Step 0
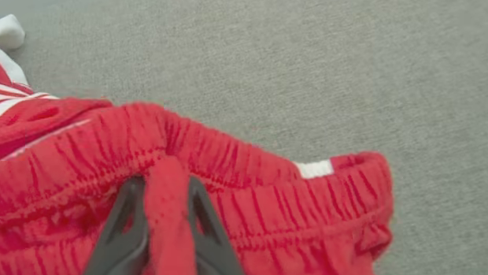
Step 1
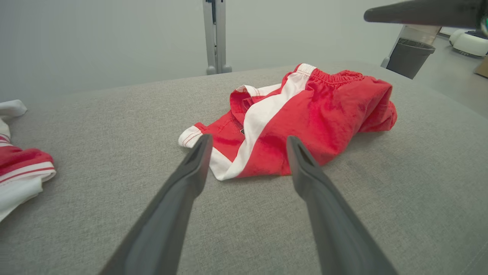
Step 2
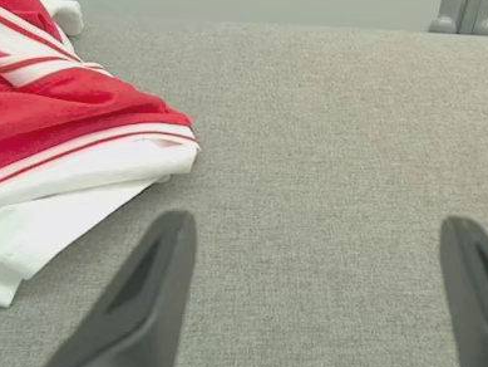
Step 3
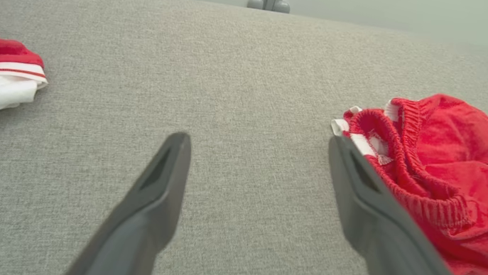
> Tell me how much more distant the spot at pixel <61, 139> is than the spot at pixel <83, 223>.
around 3.3 cm
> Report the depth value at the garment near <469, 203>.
around 20.2 cm
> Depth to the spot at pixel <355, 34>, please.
around 48.1 cm
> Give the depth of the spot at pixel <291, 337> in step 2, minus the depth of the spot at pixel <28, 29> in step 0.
-6.3 cm
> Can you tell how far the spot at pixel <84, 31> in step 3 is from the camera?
around 32.9 cm
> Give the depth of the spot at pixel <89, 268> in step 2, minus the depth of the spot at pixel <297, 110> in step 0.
4.3 cm
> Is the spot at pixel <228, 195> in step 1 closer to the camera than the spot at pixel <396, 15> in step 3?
yes
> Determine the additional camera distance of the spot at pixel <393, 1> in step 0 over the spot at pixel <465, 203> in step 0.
around 9.6 cm
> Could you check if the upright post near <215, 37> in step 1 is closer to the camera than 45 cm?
no
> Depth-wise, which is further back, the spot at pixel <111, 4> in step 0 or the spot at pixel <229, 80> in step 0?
the spot at pixel <111, 4> in step 0
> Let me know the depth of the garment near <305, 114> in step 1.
around 22.6 cm
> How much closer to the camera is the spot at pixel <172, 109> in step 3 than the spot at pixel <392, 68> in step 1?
83.2 cm
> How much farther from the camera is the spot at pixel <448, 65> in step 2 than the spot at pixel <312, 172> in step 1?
38.1 cm
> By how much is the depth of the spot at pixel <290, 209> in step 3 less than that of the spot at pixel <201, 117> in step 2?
14.1 cm
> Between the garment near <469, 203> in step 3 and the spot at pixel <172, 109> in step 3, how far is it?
around 21.4 cm
